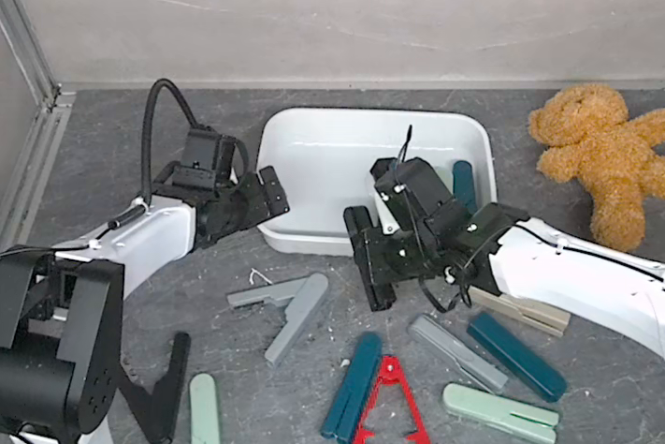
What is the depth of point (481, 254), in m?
0.626
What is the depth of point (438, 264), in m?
0.667
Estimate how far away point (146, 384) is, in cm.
88.6
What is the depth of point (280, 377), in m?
0.898
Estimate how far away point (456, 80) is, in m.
1.274
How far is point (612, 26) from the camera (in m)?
1.178
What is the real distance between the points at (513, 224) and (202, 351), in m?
0.490
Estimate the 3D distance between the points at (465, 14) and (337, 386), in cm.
63.5
